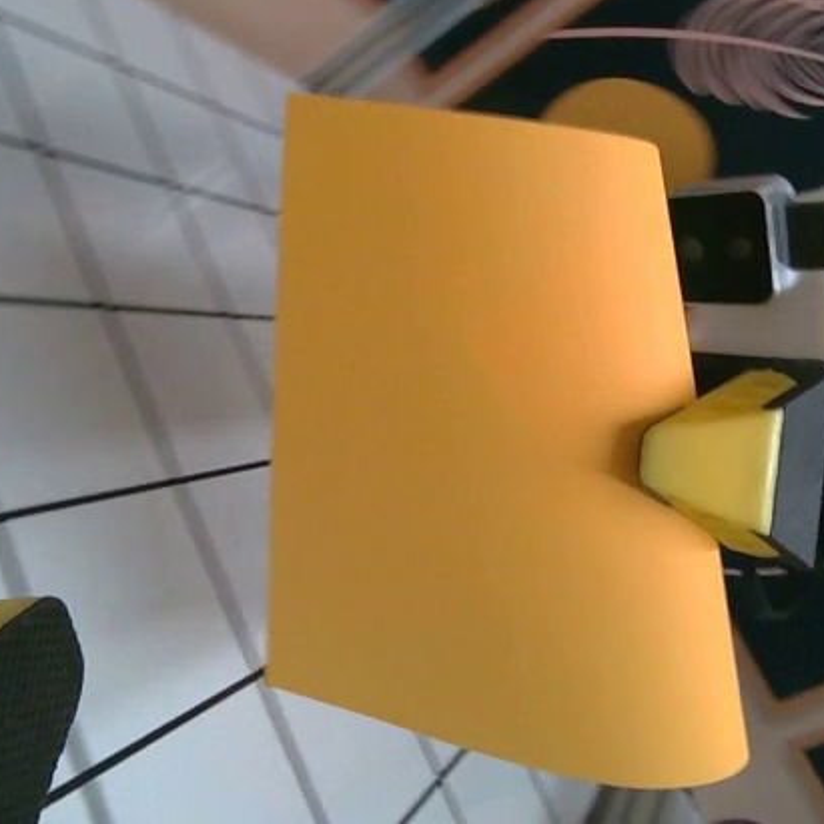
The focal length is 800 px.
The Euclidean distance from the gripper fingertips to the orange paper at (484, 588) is 13.5cm.
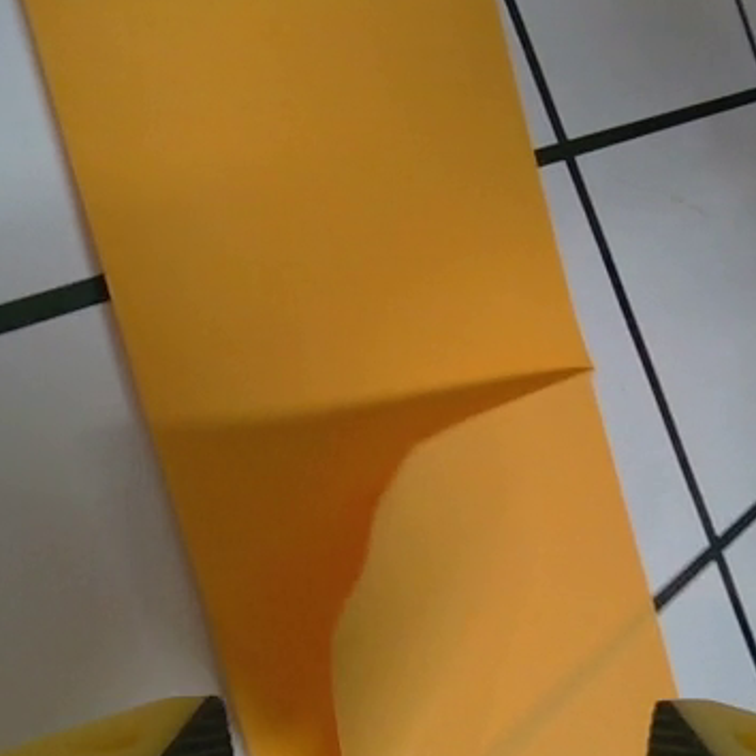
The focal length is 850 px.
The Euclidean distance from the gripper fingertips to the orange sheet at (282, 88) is 11.1cm.
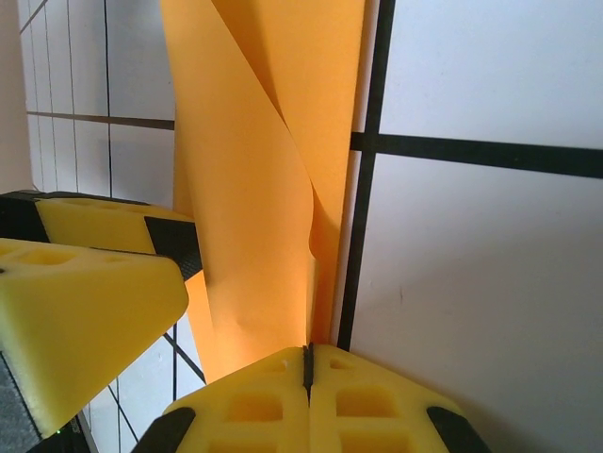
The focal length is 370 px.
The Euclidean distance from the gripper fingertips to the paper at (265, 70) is 7.9cm.
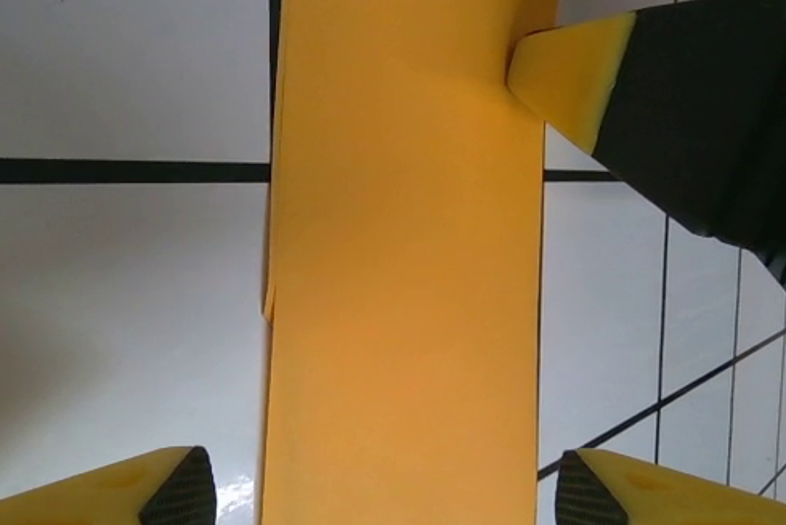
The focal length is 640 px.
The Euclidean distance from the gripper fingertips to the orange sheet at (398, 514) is 8.0cm.
